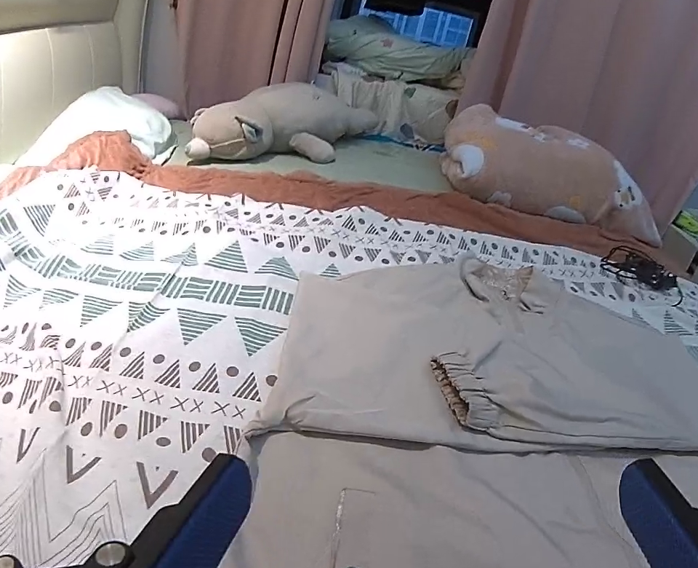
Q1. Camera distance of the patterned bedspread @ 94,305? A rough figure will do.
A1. ~56 centimetres

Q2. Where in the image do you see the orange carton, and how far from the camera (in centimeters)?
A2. Not visible

